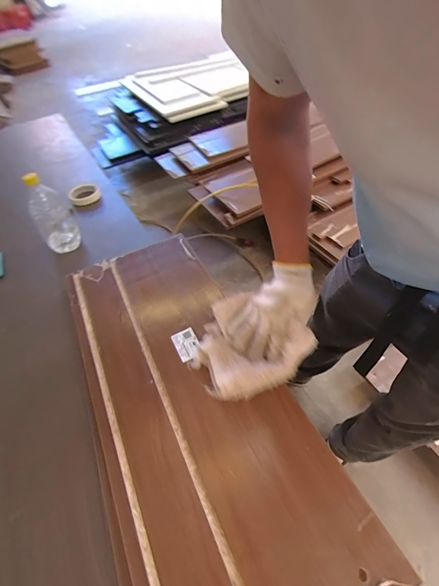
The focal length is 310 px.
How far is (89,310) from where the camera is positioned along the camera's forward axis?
2.003 feet

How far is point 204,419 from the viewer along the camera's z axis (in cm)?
46.5

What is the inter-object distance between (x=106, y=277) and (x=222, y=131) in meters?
1.384

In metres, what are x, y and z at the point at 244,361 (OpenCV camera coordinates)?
(0.039, 0.108, 0.491)

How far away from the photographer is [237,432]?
448 mm

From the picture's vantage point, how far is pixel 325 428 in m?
1.033

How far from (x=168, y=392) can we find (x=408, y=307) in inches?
15.74

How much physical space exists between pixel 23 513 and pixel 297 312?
57.8cm

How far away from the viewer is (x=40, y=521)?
0.553 m

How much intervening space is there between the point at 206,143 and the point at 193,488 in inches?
64.88

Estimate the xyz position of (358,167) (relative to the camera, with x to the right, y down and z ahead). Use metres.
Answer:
(0.120, -0.107, 0.266)

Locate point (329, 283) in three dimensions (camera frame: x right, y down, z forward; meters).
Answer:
(0.252, -0.022, 0.710)

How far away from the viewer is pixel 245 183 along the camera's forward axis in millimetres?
1360

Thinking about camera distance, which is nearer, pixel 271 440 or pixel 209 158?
pixel 271 440

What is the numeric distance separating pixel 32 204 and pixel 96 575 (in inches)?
29.67

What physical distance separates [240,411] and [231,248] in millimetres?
1307

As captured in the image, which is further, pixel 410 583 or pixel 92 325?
pixel 92 325

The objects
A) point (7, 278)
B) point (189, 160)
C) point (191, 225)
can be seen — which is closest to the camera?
point (7, 278)

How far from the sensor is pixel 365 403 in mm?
1134

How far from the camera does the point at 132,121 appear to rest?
2.380 m

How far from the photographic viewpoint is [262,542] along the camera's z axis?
14.12 inches

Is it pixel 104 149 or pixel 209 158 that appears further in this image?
pixel 104 149

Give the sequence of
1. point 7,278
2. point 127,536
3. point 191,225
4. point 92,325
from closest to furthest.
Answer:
point 127,536 < point 92,325 < point 7,278 < point 191,225
